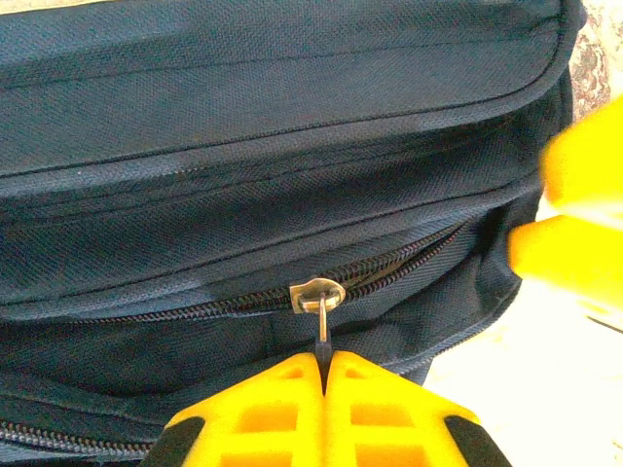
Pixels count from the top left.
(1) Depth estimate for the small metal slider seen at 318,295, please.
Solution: 11.3cm
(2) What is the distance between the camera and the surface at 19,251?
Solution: 9.8cm
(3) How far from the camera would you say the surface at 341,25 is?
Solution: 10.4cm
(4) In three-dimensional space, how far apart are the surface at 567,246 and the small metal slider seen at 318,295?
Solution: 8.0cm
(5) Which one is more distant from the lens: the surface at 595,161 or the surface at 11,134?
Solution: the surface at 11,134
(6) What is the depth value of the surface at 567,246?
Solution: 12.0cm
